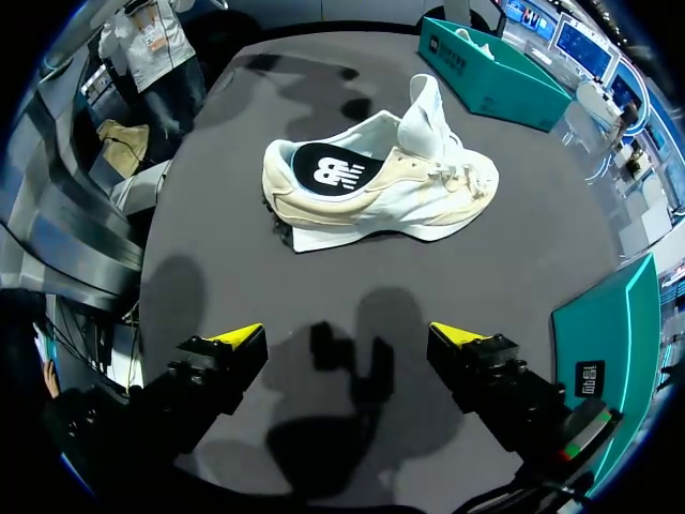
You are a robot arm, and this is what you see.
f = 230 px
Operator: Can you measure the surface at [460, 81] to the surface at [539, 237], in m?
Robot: 0.369 m
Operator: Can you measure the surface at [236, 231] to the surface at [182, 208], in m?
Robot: 0.124 m
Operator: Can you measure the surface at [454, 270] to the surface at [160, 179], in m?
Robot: 0.921 m
